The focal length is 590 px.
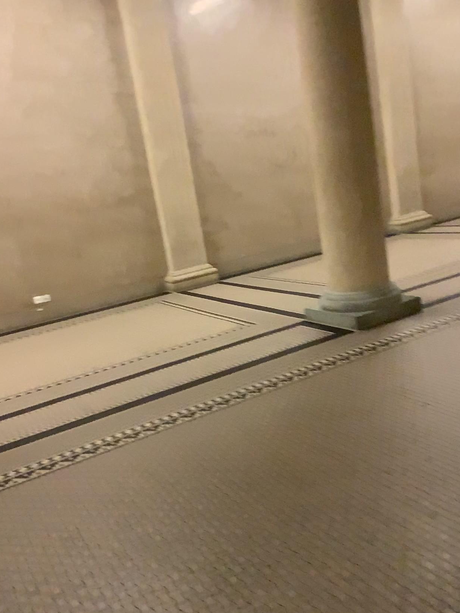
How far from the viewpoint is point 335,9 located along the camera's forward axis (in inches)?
181

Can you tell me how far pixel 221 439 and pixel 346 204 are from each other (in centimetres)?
250

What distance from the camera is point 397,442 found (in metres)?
2.90

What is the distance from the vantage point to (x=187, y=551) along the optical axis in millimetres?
2315

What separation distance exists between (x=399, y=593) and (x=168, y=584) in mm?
801

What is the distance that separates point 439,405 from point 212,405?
1346mm

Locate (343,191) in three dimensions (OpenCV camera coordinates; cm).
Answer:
(94, -95, 488)

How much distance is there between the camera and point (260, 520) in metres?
2.44

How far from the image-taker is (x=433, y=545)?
2.12 metres

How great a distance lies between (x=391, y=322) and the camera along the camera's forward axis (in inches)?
190

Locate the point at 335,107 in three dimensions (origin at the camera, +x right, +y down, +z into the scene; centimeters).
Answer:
(84, -159, 472)

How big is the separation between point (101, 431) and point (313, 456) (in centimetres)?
139

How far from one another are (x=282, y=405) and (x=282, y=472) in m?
0.80

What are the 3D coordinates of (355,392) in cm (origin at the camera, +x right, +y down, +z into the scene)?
(75, 52, 359)

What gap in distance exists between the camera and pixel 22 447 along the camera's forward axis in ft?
11.6

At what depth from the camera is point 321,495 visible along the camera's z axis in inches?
100

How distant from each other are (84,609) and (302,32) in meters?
4.28

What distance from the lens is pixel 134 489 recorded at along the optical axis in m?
2.85
